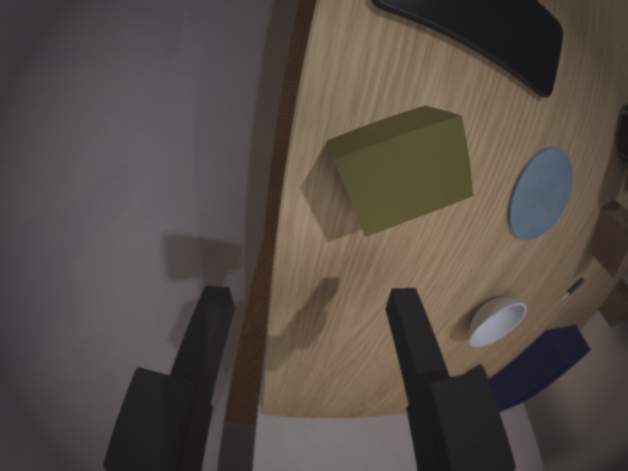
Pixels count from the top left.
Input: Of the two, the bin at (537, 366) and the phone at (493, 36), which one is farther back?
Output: The bin
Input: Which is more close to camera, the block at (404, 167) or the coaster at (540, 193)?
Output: The block
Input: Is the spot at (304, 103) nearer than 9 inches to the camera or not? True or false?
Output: True
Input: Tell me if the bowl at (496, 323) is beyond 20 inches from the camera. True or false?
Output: False
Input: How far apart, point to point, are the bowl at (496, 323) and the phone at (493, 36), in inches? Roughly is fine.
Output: 12 inches
